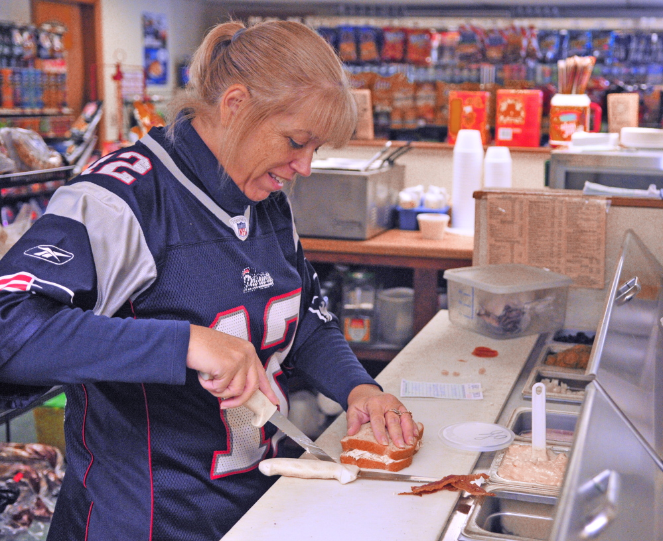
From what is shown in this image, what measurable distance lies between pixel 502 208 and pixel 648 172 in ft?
2.02

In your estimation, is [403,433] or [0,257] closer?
[403,433]

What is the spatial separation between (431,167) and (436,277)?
1.03 m

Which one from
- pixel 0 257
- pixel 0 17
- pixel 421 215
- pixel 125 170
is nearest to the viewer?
pixel 125 170

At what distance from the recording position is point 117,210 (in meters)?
1.31

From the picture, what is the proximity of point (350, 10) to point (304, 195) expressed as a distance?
5945 millimetres

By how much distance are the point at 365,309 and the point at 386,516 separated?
2.23 metres

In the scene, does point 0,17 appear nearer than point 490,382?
No

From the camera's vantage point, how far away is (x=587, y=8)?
834 centimetres

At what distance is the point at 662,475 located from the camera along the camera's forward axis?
1244 mm

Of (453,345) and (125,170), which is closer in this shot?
(125,170)

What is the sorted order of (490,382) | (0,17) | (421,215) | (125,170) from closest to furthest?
(125,170) → (490,382) → (421,215) → (0,17)

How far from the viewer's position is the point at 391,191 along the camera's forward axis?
12.2ft

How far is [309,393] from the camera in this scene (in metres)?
3.30

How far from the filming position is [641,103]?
17.1 ft

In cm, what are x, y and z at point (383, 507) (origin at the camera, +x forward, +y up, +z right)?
(133, -42, 9)

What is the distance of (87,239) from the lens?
1259 millimetres

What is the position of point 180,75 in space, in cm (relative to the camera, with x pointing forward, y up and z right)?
(938, 246, -190)

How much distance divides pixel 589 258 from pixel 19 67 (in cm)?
518

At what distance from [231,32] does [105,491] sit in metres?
0.94

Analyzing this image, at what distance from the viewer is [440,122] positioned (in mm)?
5141

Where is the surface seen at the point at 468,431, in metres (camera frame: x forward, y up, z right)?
(1.64, -0.36, 0.30)

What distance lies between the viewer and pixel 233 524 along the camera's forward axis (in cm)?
154
